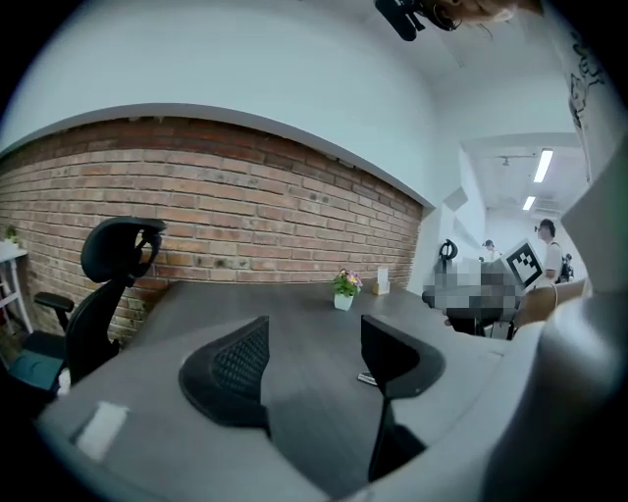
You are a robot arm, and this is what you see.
Operator: I need to know if point <375, 179> is closer than 180 cm to the camera. Yes or no?
Robot: Yes.
Operator: Distance of point <264, 232> from the lens (centimetres)? Roughly is fine.
Robot: Approx. 62 cm.
Operator: So how far away from us is point <287, 262> in this picture (centimetres)? Roughly is fine.
Robot: Approx. 69 cm.
Operator: Please compute the straight-line distance between point <287, 262> and point <412, 237>. In centimetres, please. Roughly is fine.
Robot: Approx. 112 cm.
